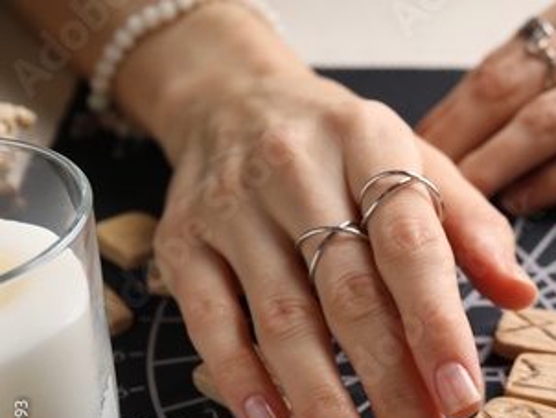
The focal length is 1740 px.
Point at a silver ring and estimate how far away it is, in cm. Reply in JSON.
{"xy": [394, 188], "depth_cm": 45.5}
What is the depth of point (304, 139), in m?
0.478
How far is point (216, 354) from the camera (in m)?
0.451
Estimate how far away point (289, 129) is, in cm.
48.2
